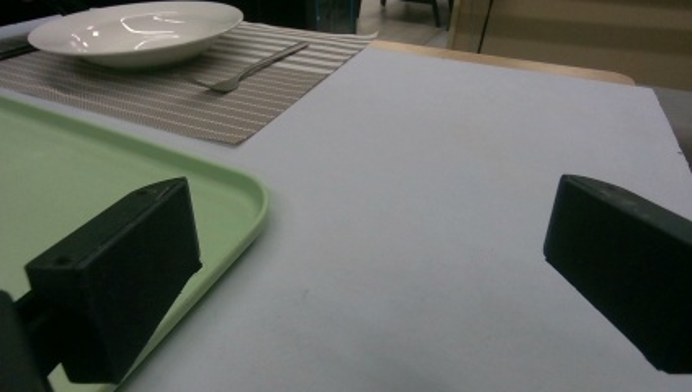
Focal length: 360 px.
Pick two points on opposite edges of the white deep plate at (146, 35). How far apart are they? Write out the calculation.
True span ≈ 18.3 cm
Edge pixels: (32, 43), (230, 29)
Apparent span = √((230 - 32)² + (43 - 29)²) = 198 px
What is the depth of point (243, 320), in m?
0.151
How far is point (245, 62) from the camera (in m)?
0.388
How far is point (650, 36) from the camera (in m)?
1.176
